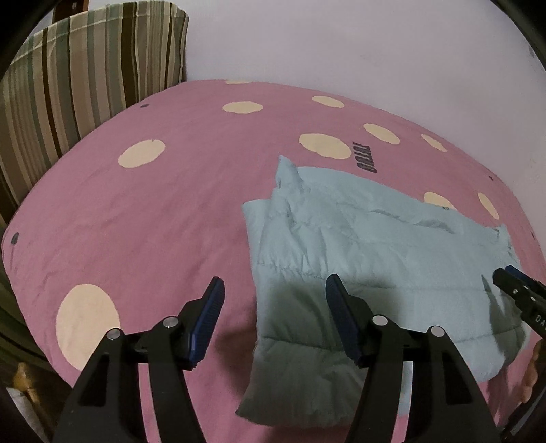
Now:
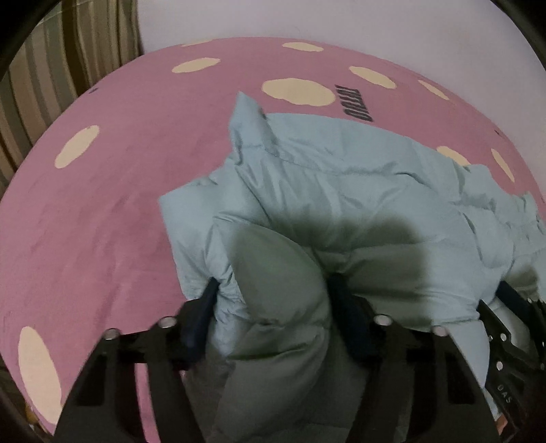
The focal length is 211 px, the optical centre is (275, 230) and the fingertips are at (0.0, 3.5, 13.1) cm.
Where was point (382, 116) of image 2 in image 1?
[384, 168]
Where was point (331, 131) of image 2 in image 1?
[349, 183]
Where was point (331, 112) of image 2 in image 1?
[348, 167]
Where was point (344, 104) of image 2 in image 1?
[357, 158]
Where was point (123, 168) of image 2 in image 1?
[200, 181]
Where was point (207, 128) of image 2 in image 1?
[260, 164]
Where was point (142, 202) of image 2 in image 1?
[222, 207]
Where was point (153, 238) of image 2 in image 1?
[233, 230]
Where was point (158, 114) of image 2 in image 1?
[220, 147]
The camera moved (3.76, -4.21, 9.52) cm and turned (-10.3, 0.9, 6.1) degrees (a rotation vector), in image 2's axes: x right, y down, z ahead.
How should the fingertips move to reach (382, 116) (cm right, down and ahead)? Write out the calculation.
Match in image 1: (384, 168)
Lens distortion: too large to triangulate
Depth by eye ≈ 23.5 cm
Right of the camera ≈ 14.8 cm
Down from the camera ≈ -15.9 cm
Offset = (right, down, depth) − fingertips = (14.8, -15.9, 23.5) − (0.0, 3.5, 13.1) = (14.8, -19.4, 10.4) cm
Would the fingertips close on that exact spot? no
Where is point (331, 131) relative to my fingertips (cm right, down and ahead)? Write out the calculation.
Match in image 1: (349, 183)
Lens distortion: too large to triangulate
Depth by eye ≈ 14.0 cm
Right of the camera ≈ 4.2 cm
Down from the camera ≈ -7.3 cm
Offset = (right, down, depth) − fingertips = (4.2, -7.3, 14.0) − (0.0, 3.5, 13.1) = (4.2, -10.8, 0.9) cm
Would the fingertips close on that exact spot? no
